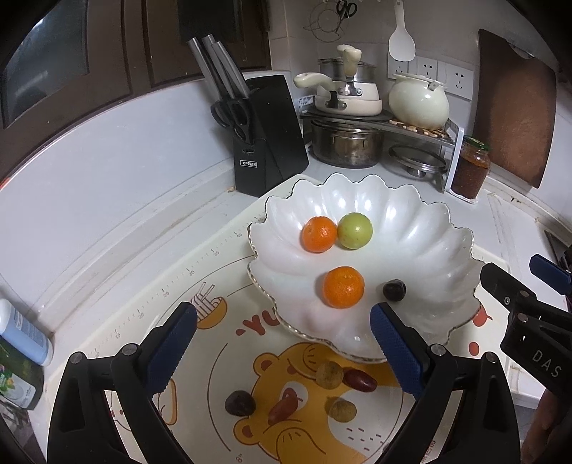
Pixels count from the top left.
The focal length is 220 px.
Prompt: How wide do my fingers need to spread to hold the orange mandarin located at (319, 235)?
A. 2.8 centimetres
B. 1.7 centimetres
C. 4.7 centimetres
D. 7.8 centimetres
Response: C

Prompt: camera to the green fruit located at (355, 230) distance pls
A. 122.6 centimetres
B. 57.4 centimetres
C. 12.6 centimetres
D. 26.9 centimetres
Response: D

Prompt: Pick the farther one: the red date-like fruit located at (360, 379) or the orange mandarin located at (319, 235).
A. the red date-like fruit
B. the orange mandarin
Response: B

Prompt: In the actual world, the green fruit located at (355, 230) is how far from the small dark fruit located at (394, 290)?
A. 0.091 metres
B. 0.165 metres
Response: A

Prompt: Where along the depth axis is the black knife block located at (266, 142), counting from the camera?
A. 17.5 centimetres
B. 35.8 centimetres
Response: B

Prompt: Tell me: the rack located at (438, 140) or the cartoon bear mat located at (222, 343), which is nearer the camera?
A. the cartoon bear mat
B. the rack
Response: A

